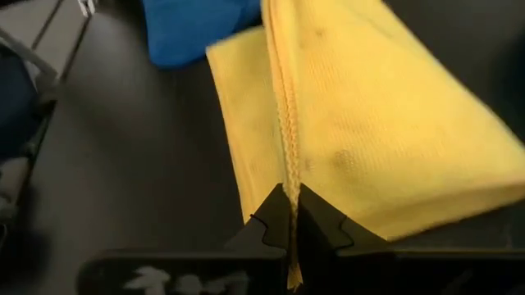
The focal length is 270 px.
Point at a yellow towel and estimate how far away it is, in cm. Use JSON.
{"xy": [354, 121], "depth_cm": 13.0}
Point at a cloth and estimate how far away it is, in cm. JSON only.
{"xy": [186, 23], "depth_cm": 24.2}
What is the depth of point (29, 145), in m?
0.213
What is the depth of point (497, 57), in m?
0.171
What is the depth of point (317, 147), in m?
0.125
